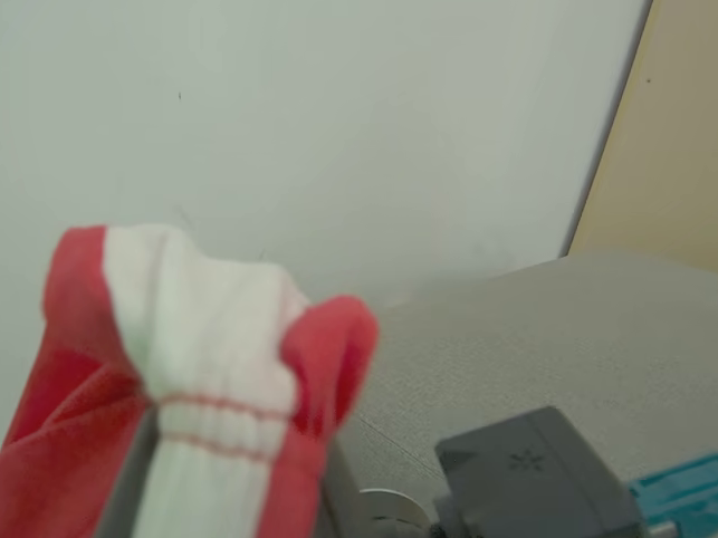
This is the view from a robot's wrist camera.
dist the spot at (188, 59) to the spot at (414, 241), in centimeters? ~65.4cm.
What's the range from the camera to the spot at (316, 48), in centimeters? ~81.8cm.
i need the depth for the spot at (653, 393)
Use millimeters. ~689mm.
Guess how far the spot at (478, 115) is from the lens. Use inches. ~47.4in.
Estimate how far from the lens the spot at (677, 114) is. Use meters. ~1.455m.
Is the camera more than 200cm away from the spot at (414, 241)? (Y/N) N.
